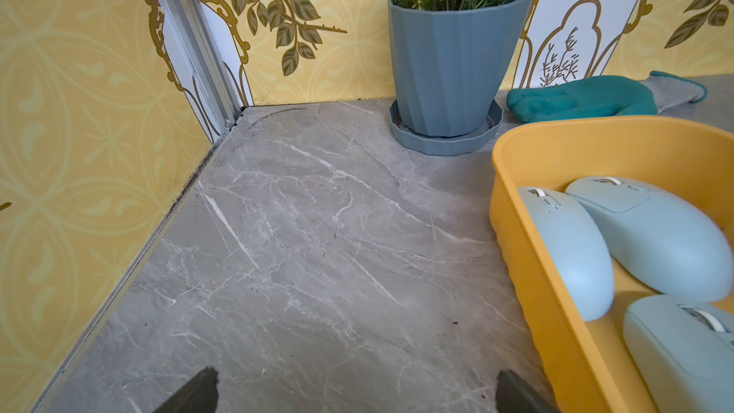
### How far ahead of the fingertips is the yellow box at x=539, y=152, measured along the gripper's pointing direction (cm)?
Around 16.8 cm forward.

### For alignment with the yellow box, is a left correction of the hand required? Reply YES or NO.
NO.

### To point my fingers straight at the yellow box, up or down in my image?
In the picture, up.

